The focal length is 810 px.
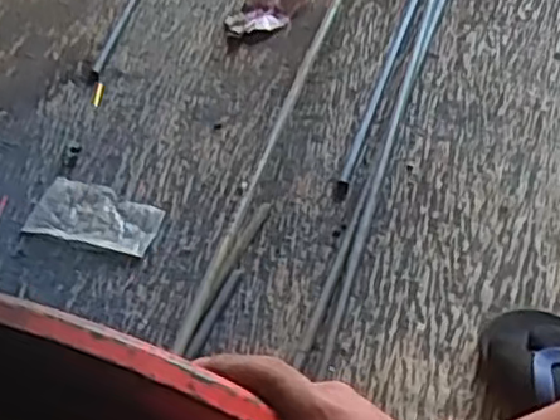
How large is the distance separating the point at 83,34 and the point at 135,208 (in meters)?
0.31

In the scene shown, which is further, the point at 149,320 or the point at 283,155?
the point at 283,155

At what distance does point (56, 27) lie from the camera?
1103mm

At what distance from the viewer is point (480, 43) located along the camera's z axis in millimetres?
990

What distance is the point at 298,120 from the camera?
95.2 cm

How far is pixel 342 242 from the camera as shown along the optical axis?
0.85m

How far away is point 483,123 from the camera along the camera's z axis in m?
0.93

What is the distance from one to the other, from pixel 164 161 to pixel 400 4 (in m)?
0.37

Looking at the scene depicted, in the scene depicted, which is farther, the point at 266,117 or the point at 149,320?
the point at 266,117

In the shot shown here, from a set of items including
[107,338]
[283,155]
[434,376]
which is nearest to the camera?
[107,338]

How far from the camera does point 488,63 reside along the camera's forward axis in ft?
3.19

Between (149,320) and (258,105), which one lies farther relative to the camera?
(258,105)

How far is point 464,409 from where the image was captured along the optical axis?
73.8cm

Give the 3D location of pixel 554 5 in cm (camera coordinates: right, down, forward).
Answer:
(34.9, -26.1, 101.8)

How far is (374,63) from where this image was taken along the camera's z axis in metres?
0.99

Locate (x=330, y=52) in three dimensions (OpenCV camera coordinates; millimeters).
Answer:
(63, -197, 1009)

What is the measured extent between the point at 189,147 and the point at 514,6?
1.484ft

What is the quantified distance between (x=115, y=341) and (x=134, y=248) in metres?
0.50

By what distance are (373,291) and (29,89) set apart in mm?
525

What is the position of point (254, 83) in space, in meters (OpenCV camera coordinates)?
(-0.030, -0.155, 0.996)

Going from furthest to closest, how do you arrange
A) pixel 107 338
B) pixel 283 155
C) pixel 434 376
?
pixel 283 155 > pixel 434 376 > pixel 107 338

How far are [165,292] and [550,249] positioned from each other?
1.301ft

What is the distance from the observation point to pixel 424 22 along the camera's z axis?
1017 millimetres
